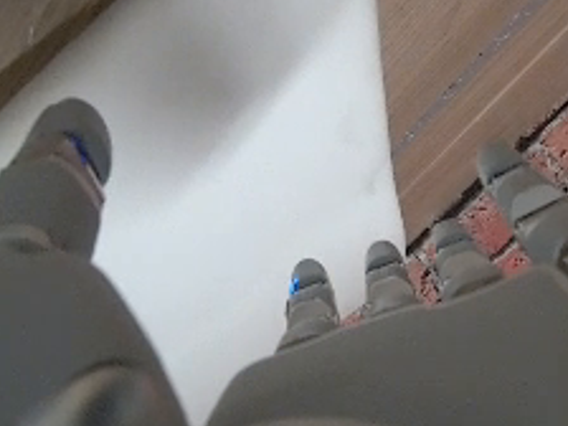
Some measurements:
**Please give distance of the spot at pixel (381, 133) from the pale sheet at (239, 140).**
Roughly 5.2in.

**Can you see whether the spot at pixel (381, 133) or the pale sheet at (239, 140) is farther from the camera?**
The spot at pixel (381, 133) is further away.

**the spot at pixel (300, 105) or the spot at pixel (379, 138) nearer to camera**
Looks like the spot at pixel (300, 105).

